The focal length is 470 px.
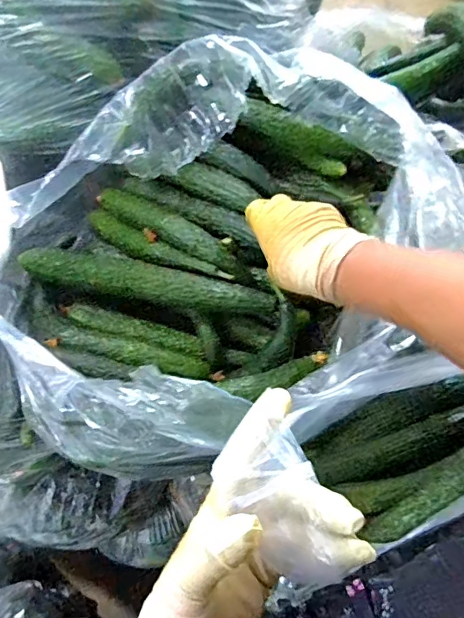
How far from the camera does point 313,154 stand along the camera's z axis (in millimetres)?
567

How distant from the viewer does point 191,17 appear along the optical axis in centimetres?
60.2

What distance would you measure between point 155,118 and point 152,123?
0.048ft

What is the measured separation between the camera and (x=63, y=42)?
0.561 metres

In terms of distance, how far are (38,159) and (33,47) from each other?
0.123 metres

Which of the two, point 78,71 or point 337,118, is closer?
point 337,118

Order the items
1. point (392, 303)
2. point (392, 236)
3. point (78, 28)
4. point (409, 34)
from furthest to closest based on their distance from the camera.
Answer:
point (409, 34) > point (78, 28) > point (392, 236) > point (392, 303)

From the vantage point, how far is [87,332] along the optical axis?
1.760ft

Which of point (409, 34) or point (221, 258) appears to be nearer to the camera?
point (221, 258)

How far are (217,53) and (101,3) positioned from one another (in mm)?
140

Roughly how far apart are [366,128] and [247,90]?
0.137 meters

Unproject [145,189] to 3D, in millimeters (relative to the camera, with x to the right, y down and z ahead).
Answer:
(-114, -152, 621)

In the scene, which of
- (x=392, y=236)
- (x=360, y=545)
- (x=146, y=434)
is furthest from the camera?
(x=392, y=236)

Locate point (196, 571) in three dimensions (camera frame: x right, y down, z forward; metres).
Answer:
(-0.017, 0.131, 0.222)

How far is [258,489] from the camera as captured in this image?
0.910 ft

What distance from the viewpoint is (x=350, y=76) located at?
1.764ft

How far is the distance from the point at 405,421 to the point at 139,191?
423 mm

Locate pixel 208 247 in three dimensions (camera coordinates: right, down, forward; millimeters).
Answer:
(-28, -67, 538)

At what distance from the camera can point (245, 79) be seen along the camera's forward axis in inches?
21.72

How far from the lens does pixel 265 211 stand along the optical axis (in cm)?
48.5

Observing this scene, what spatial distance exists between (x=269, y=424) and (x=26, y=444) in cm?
38.1

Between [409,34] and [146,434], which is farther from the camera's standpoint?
[409,34]

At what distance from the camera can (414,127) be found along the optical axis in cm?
50.8
